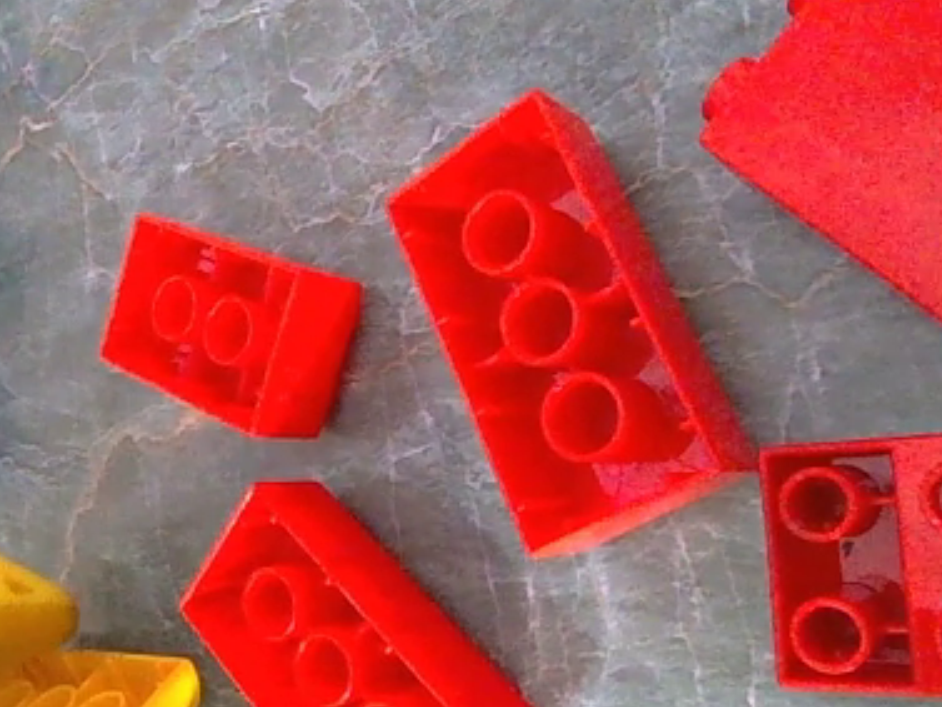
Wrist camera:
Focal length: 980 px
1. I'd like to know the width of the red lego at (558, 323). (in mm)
It's about 35 mm across.
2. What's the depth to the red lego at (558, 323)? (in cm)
I'd say 15.1 cm.
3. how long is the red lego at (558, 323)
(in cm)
Probably 6.4 cm.
